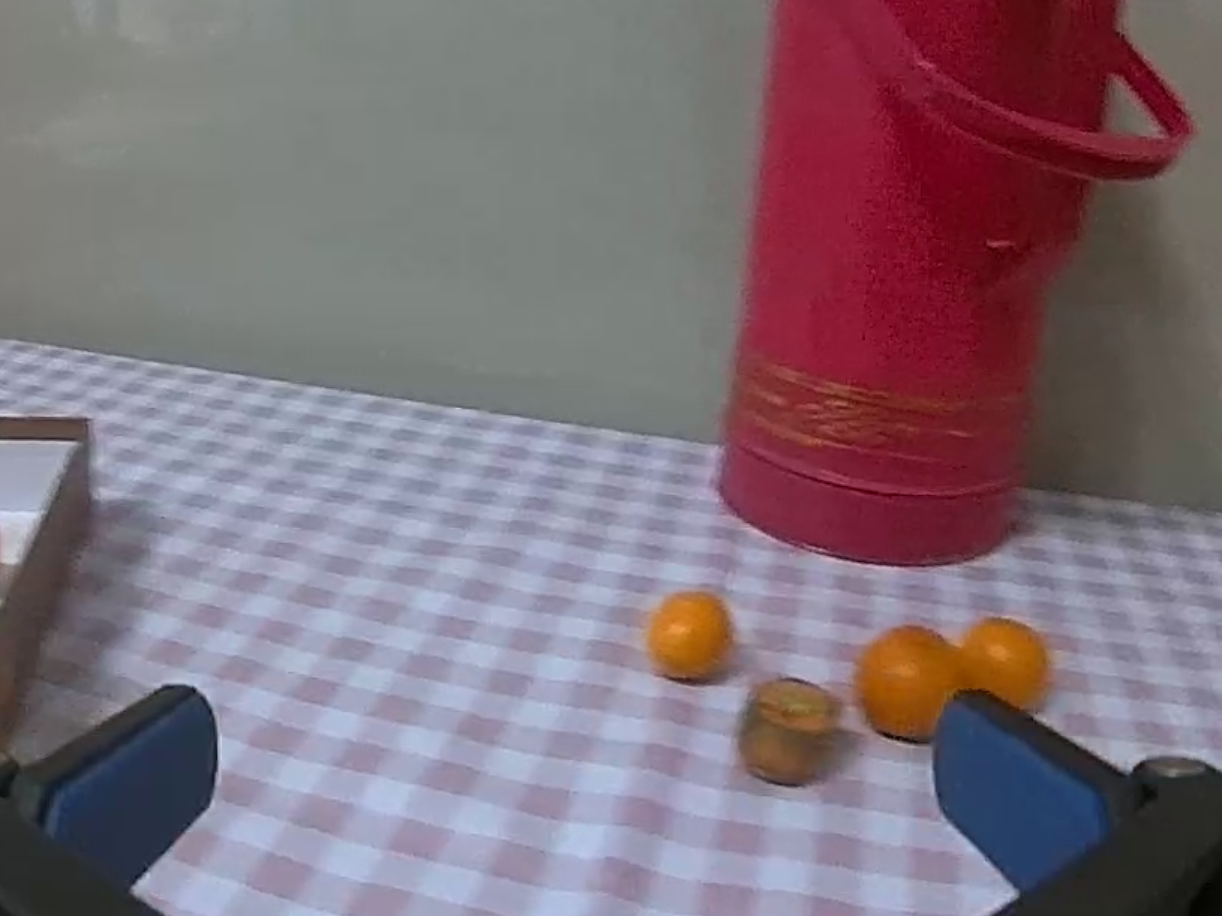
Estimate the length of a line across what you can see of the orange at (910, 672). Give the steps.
Actual size ~ 3.8 cm
Edges: (873, 726), (938, 634)
Apparent size = sqrt((938 - 873)**2 + (726 - 634)**2) = 113 px
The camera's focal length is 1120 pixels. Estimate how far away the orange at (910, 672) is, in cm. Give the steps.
Depth = focal length * actual size / apparent size = 1120 * 3.8 / 113 = 37.7 cm
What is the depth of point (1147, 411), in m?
0.58
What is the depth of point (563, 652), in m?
0.41
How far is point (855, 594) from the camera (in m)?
0.46
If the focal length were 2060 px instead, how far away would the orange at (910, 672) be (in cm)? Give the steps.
Depth = focal length * actual size / apparent size = 2060 * 3.8 / 113 = 69.3 cm
